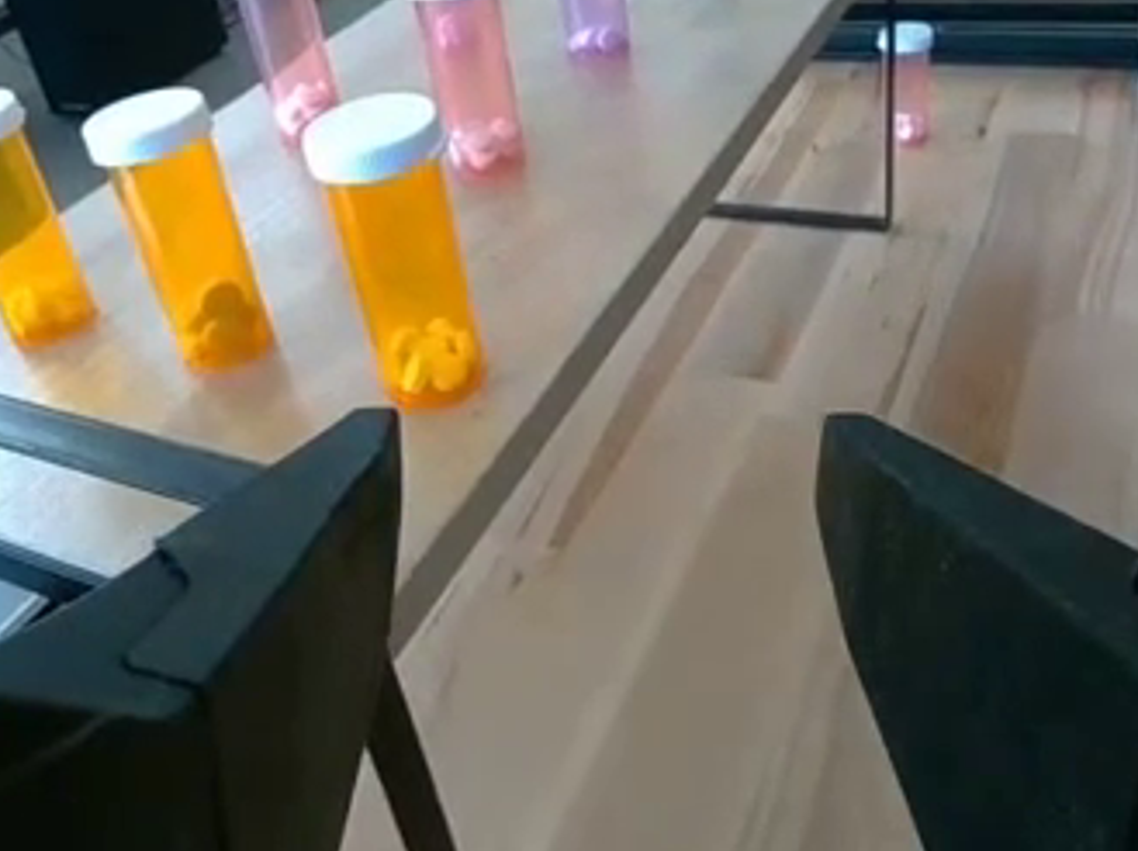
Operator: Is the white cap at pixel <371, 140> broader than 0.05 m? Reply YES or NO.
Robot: NO
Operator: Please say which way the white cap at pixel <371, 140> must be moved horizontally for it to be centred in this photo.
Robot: Right
